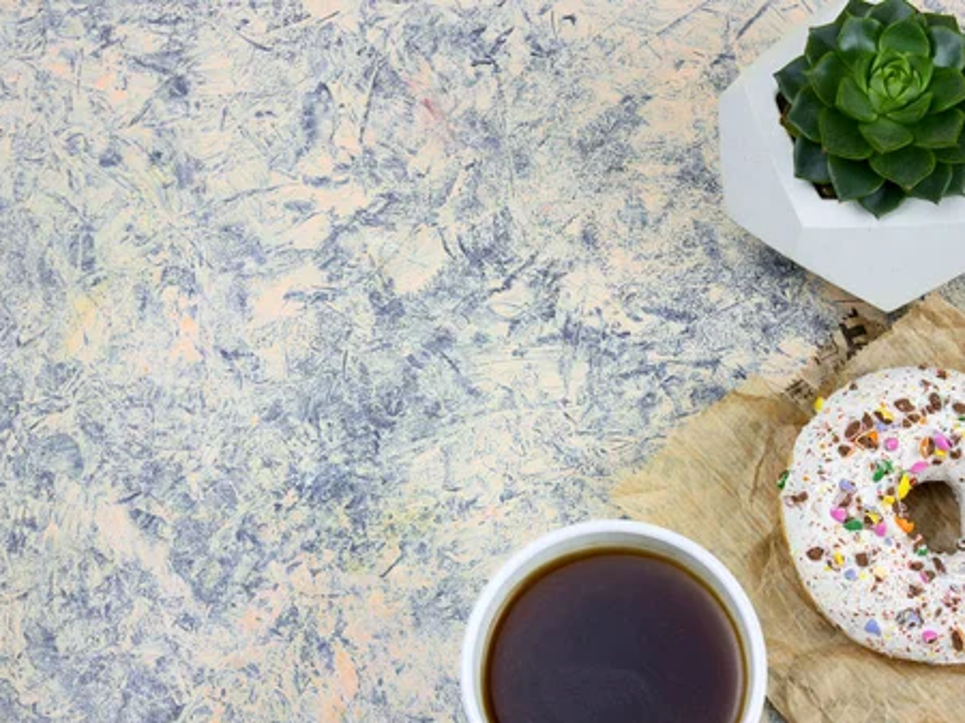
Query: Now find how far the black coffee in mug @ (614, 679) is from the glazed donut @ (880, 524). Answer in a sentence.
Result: The straight-line distance between the glazed donut @ (880, 524) and the black coffee in mug @ (614, 679) is 9.5 cm.
